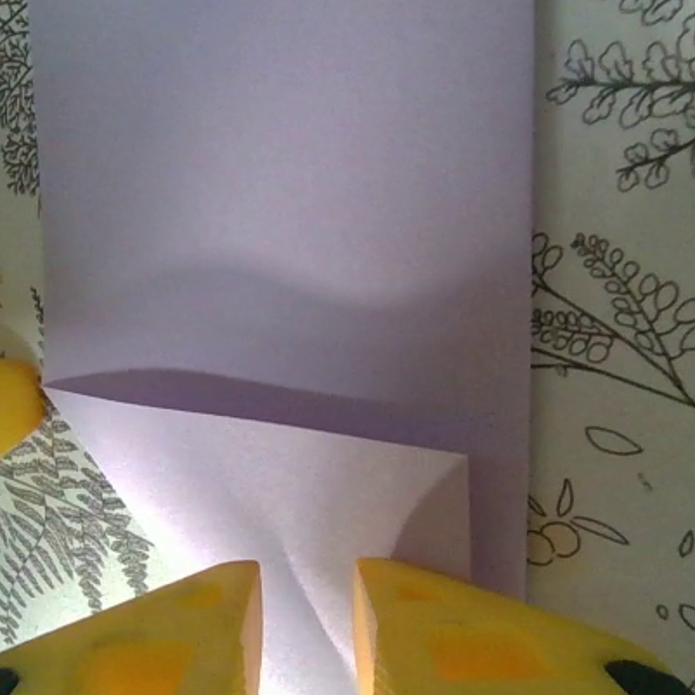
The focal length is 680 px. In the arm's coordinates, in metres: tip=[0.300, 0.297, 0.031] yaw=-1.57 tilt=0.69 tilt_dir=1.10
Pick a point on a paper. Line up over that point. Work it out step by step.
Paper: at (297, 500)
Spot straight below the gripper: (367, 548)
Error right in the picture ≈ -0.013 m
Error up in the picture ≈ 0.005 m
Picture right, in the arm's axes = (cos(yaw), sin(yaw)) = (cos(-1.57), sin(-1.57)) = (0.001, -1.000)
Picture up, in the arm's axes = (-sin(yaw), cos(yaw)) = (1.000, 0.001)
Move = error right * picture right + error up * picture up = -0.013 * (0.001, -1.000) + 0.005 * (1.000, 0.001) = (0.005, 0.013) m
New position = tip + move = (0.300, 0.297) + (0.005, 0.013) = (0.305, 0.310) m
Distance to move = sqrt(0.005^2 + 0.013^2) = 0.014 m
Already lined up (within 0.02 m)? 0.014 < 0.02, so yes
